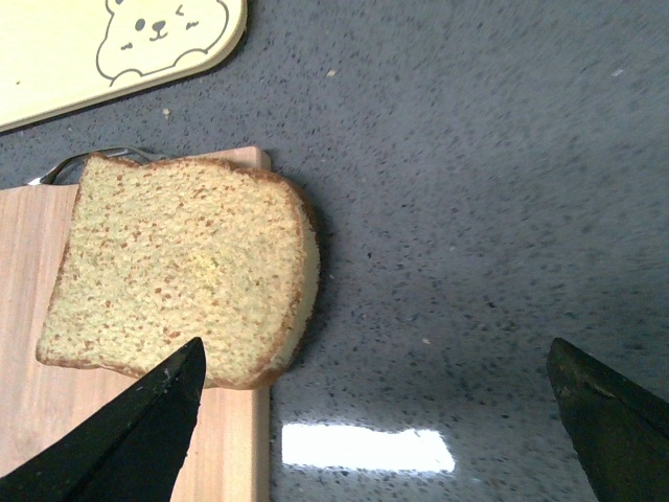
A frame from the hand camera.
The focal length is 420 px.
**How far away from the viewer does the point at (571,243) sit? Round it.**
7 inches

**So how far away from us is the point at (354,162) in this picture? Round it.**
9 inches

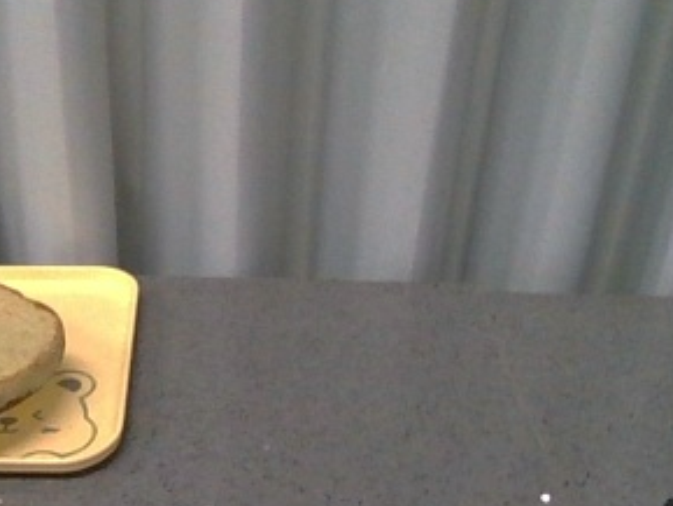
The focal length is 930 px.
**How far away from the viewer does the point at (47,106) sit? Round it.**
26 inches

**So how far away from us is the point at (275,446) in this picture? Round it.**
21 inches

